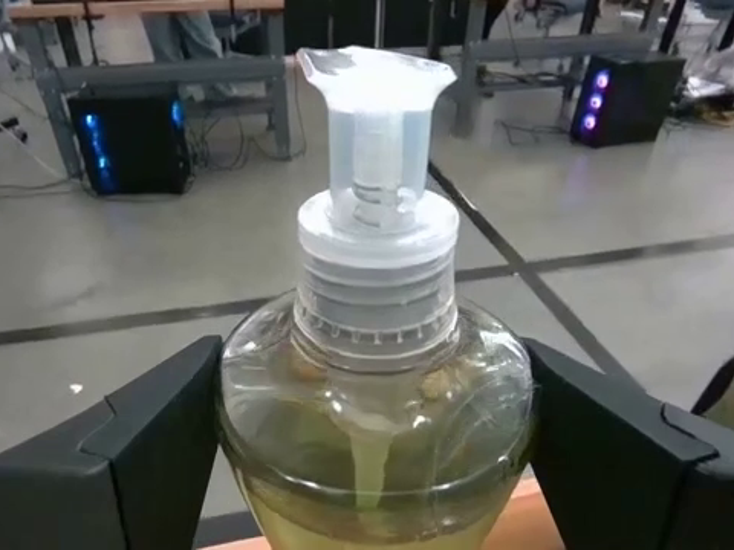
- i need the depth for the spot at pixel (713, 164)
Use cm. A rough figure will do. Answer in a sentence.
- The distance between the lens and the spot at pixel (713, 164) is 291 cm.
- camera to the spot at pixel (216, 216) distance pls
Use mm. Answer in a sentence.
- The z-distance from the camera to the spot at pixel (216, 216) is 2341 mm.
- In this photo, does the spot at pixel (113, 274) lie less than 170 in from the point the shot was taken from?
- Yes.
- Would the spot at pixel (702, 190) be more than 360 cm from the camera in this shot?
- No.
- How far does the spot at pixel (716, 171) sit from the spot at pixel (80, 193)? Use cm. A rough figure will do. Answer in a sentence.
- The segment joining the spot at pixel (80, 193) and the spot at pixel (716, 171) has a length of 342 cm.
